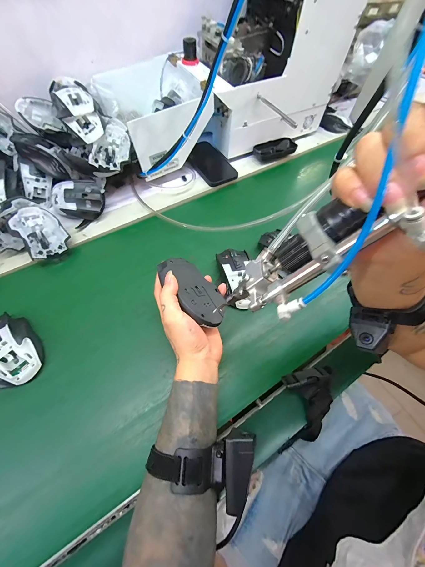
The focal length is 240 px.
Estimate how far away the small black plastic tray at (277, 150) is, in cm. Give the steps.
Edge pixels: (254, 156), (296, 144)
Real size parallel to the image plane ≈ 11.3 cm
Size in pixels = √((296 − 254)² + (156 − 144)²) = 44 px
Distance from the camera = focal length × real size / size in pixels = 240 × 11.3 / 44 = 61.6 cm
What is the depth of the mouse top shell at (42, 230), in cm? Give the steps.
Edge pixels: (20, 208), (59, 256)
Real size parallel to the image plane ≈ 11.2 cm
Size in pixels = √((59 − 20)² + (256 − 208)²) = 62 px
Distance from the camera = focal length × real size / size in pixels = 240 × 11.2 / 62 = 43.4 cm
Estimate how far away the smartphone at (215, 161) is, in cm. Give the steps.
Edge pixels: (195, 144), (229, 182)
Real size parallel to the image plane ≈ 12.6 cm
Size in pixels = √((229 − 195)² + (182 − 144)²) = 51 px
Distance from the camera = focal length × real size / size in pixels = 240 × 12.6 / 51 = 59.3 cm
